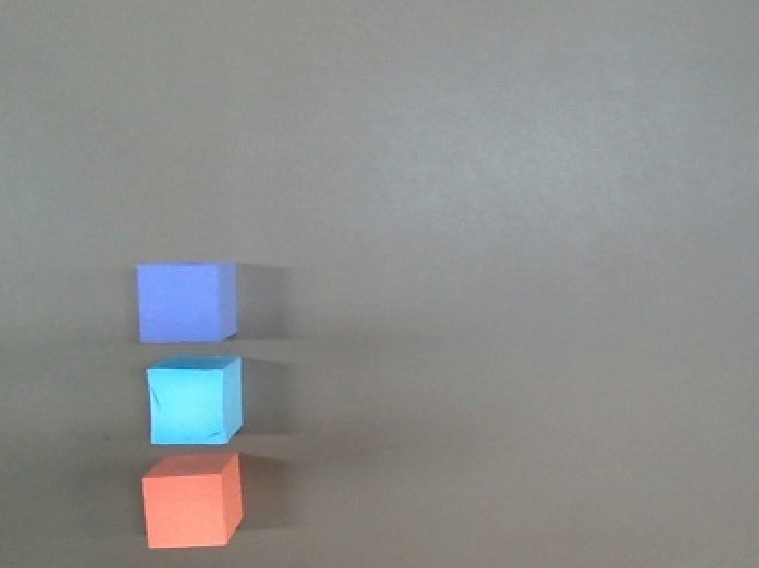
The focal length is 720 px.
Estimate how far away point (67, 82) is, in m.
0.572
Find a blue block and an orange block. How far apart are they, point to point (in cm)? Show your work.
Blue block: at (185, 297), depth: about 54.2 cm
Orange block: at (192, 498), depth: about 56.7 cm
Gap in the image plane: about 15.9 cm
Depth gap = 56.7 - 54.2 = 2.5 cm
Total distance = sqrt(gap in the image plane^2 + depth gap^2) = sqrt(15.9^2 + 2.5^2) = 16.1 cm
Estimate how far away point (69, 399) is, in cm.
61.1
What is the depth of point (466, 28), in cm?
58.6
